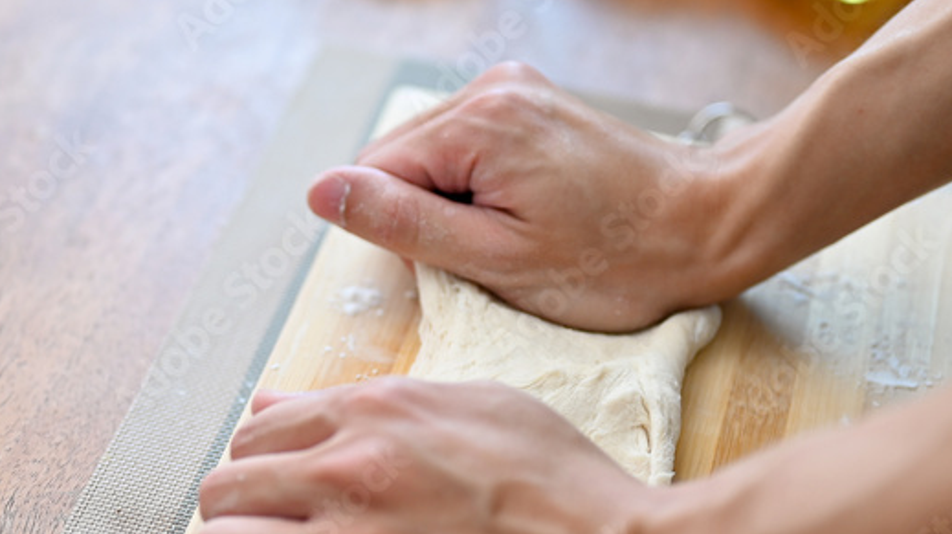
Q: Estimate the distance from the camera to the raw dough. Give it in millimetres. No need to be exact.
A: 715
